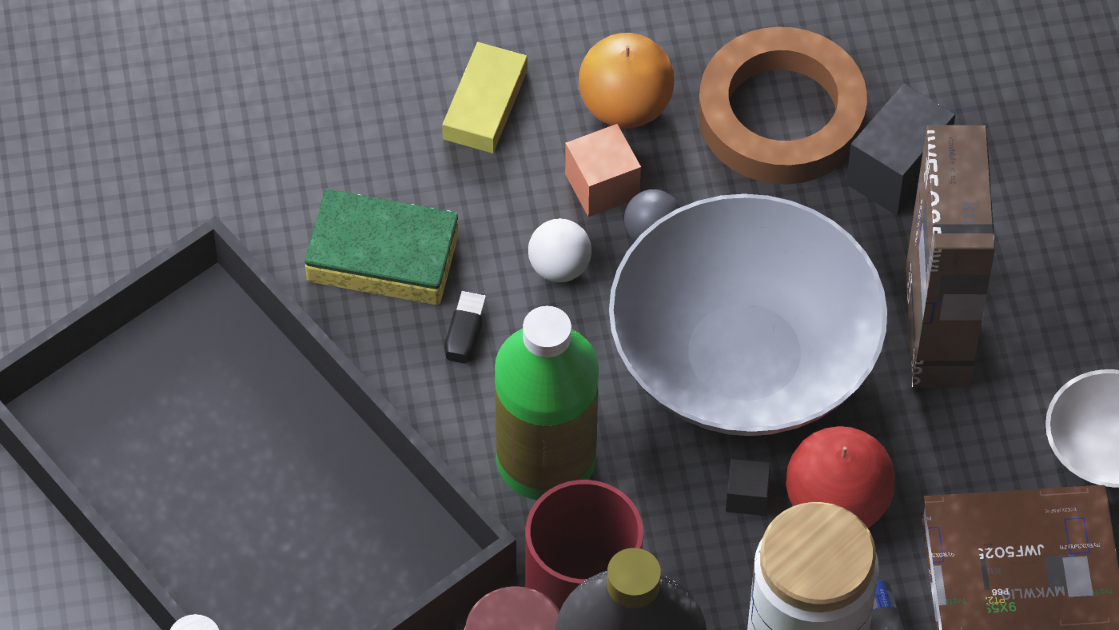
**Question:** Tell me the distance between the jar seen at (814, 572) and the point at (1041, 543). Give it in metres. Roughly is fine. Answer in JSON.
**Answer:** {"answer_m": 0.2}

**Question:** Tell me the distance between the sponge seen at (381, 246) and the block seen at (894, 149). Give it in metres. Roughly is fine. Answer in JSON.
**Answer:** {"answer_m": 0.4}

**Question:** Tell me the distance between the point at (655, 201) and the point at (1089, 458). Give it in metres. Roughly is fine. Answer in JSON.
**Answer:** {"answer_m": 0.3}

